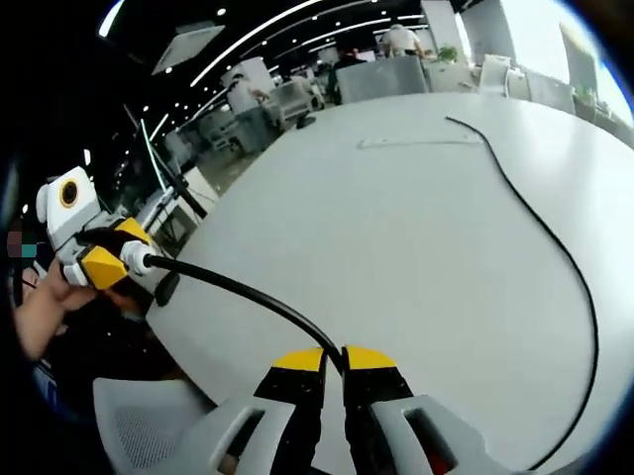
1. Depth order question: does the spot at pixel (180, 326) come after the spot at pixel (240, 147) going away from the camera? Reply YES or NO.
NO
2. The spot at pixel (238, 325): less than 20 in from camera? Reply YES or NO.
YES
3. distance the spot at pixel (458, 327) and the spot at pixel (354, 250)
Give it in inches. Reply in plain English.
About 6.4 in, straight-line.
4. How far is the spot at pixel (354, 250) from me, looking through this camera? Give it in inches. Reply in plain English.
The spot at pixel (354, 250) sits about 10.9 in away.
